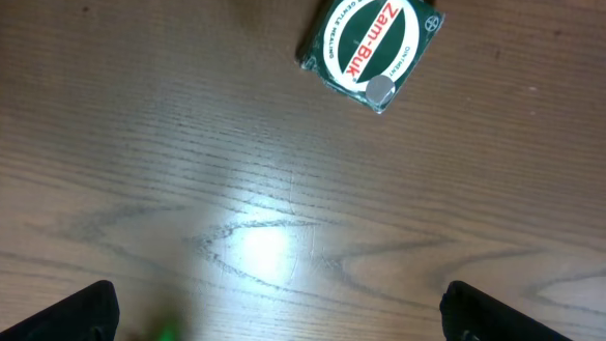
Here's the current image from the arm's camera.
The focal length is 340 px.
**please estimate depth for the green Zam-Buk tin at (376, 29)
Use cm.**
roughly 18.7 centimeters

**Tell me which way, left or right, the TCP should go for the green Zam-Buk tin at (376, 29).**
right

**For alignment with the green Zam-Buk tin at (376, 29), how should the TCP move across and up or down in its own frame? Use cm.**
right by 5.6 centimeters and up by 6.6 centimeters

